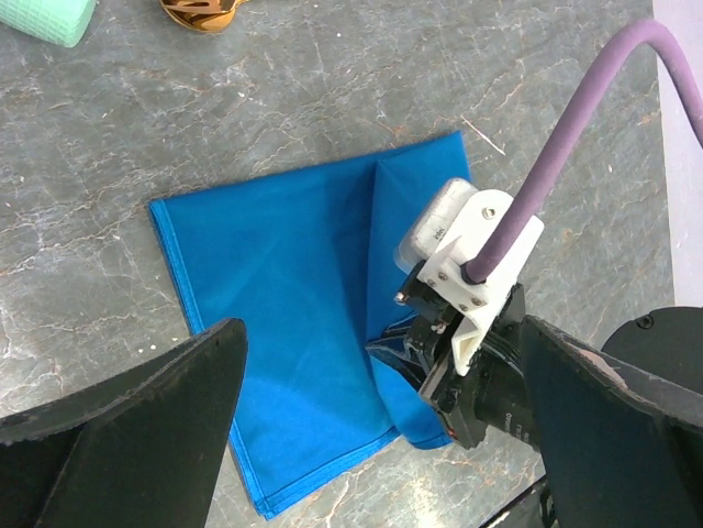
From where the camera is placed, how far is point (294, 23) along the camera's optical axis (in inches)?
13.80

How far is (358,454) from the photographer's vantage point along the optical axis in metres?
0.394

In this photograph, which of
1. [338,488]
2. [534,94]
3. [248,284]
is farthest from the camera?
[534,94]

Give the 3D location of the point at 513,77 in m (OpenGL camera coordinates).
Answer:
(0.167, 0.192, -0.475)

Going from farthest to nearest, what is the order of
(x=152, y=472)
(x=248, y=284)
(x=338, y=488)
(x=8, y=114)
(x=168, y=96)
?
(x=338, y=488) → (x=248, y=284) → (x=168, y=96) → (x=8, y=114) → (x=152, y=472)

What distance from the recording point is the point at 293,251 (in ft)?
1.170

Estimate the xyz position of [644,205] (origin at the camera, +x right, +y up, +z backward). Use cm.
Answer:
(40.7, 8.2, -62.7)

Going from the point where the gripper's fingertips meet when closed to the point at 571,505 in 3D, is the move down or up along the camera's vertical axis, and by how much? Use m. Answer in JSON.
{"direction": "down", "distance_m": 0.036}

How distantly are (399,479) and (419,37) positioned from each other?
0.391 m

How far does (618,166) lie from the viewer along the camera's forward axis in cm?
58.9

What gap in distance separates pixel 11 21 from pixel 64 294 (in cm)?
14.3

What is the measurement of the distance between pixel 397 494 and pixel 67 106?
38.5 centimetres

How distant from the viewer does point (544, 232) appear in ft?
1.682

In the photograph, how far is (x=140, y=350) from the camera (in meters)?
0.308

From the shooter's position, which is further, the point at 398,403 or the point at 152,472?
the point at 398,403

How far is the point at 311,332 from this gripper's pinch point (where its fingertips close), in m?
0.224

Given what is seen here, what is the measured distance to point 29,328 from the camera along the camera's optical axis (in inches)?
10.95

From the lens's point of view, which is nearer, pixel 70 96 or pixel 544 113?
pixel 70 96

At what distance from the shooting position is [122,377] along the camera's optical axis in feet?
0.323

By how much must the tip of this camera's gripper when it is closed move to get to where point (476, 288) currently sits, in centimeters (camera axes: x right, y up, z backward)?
(3.1, 1.1, -0.3)

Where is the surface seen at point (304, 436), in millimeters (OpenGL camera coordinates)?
(-35, -132, -368)

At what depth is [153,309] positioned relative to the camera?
0.311m

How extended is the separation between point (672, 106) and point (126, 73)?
704 mm

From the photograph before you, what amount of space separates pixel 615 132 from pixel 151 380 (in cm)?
64.4

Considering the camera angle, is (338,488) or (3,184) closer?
(3,184)

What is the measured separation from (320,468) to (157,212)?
22.6 centimetres

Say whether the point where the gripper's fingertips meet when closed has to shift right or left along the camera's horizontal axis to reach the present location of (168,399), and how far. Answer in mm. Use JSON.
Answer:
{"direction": "left", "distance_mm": 46}
